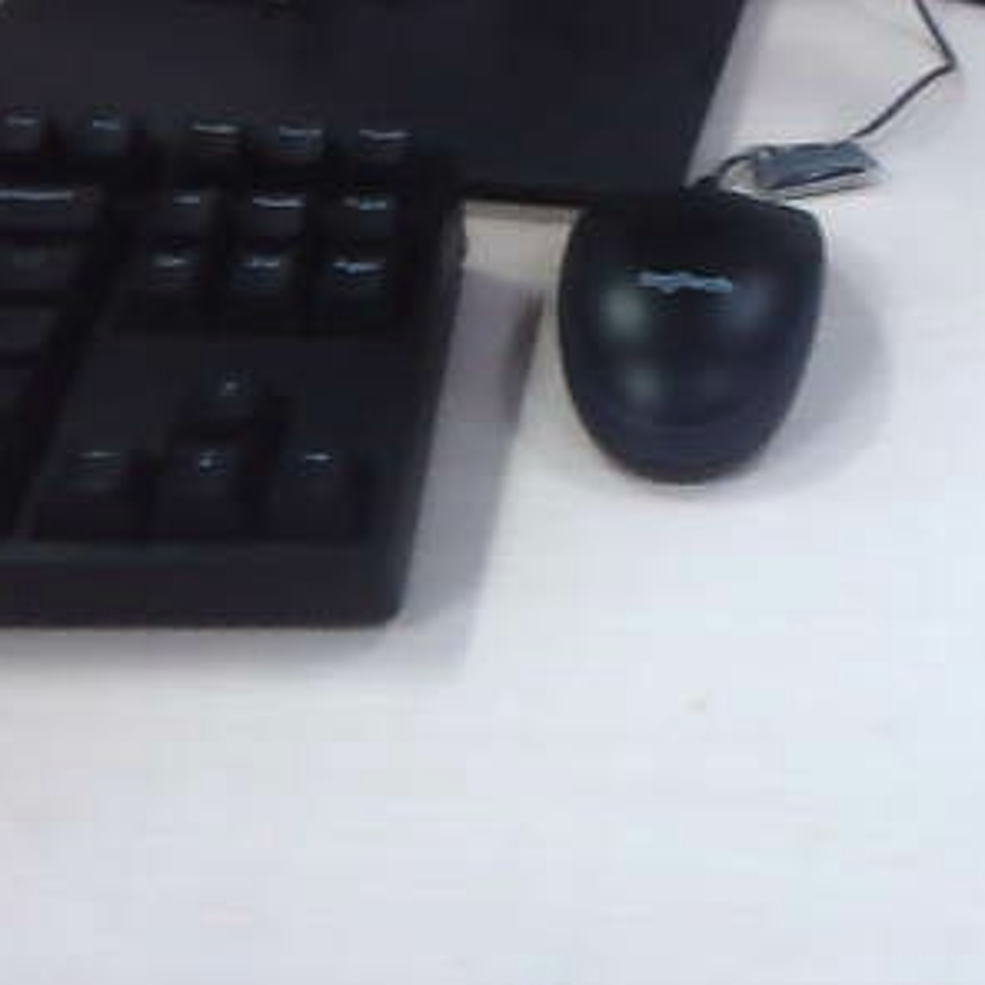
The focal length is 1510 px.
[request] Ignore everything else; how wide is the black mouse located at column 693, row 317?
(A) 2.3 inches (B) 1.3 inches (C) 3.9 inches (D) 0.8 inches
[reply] (A)
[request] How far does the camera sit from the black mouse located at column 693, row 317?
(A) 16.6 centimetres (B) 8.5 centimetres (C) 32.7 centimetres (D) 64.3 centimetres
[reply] (C)
